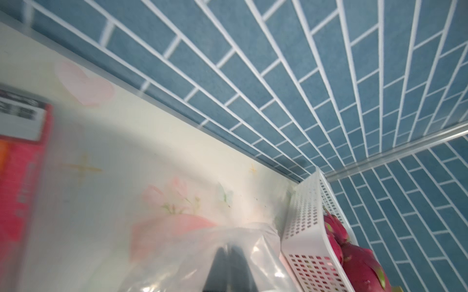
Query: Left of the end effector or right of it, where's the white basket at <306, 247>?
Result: Right
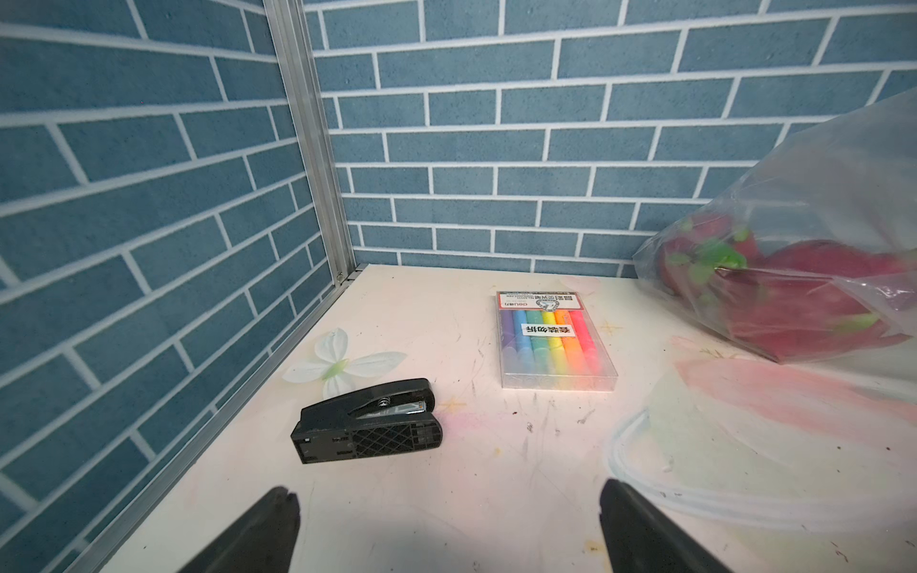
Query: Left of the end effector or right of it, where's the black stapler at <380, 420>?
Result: Left
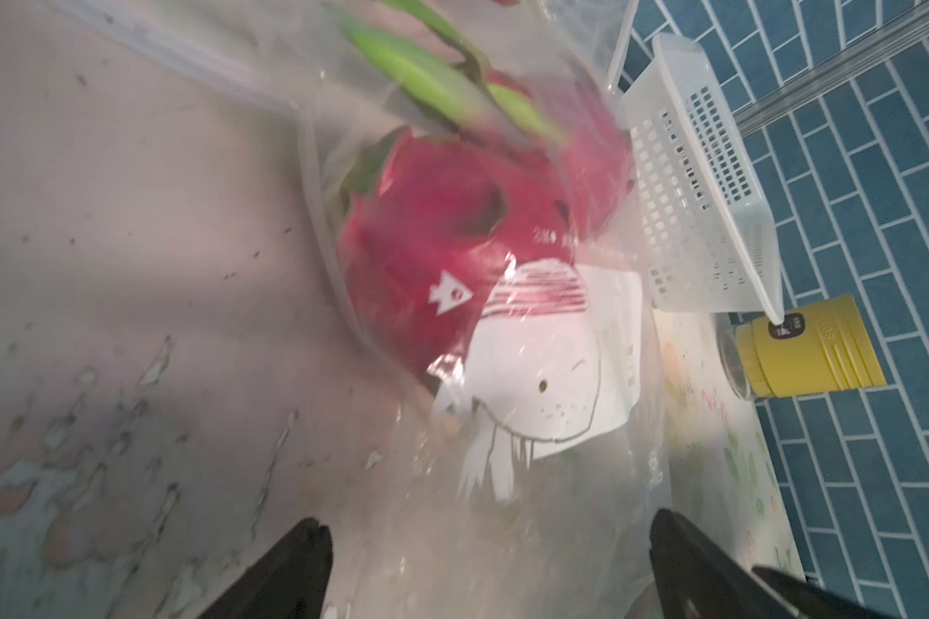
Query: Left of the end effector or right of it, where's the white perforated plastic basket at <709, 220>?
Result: Right
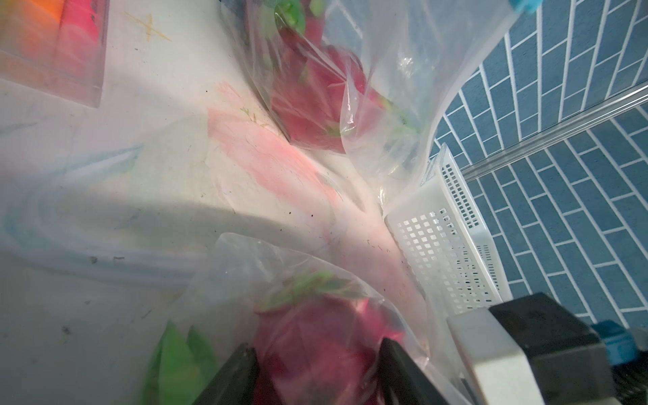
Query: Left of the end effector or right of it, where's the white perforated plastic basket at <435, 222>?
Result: Right
